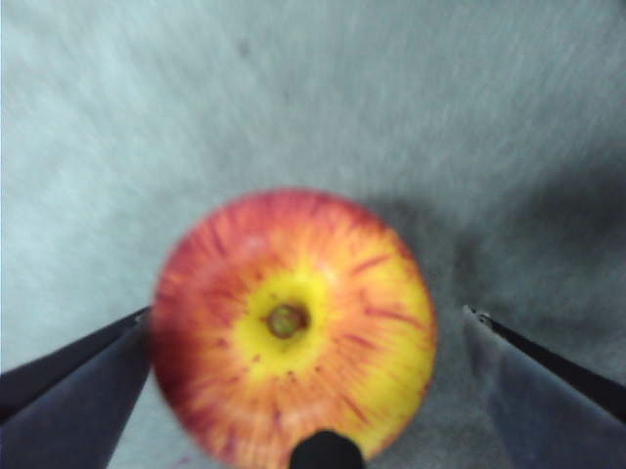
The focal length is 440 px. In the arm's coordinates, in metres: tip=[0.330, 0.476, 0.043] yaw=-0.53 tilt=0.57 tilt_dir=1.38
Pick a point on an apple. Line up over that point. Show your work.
Apple: at (292, 328)
Going straight down, the gripper lands at: (320, 318)
Gap right in the picture ≈ 0.002 m
Gap up in the picture ≈ -0.001 m
Picture right, in the arm's axes = (cos(yaw), sin(yaw)) = (cos(-0.53), sin(-0.53)) = (0.863, -0.506)
Picture up, in the arm's axes = (-sin(yaw), cos(yaw)) = (0.506, 0.863)
Move = gap right · picture right + gap up · picture up = 0.002 · (0.863, -0.506) + (-0.001) · (0.506, 0.863) = (0.001, -0.002) m
New position = tip + move = (0.330, 0.476) + (0.001, -0.002) = (0.331, 0.474) m
Length of the move = √(0.001² + (-0.002)²) = 0.002 m
Lined up already (within 0.02 m)? 0.002 < 0.02, so yes
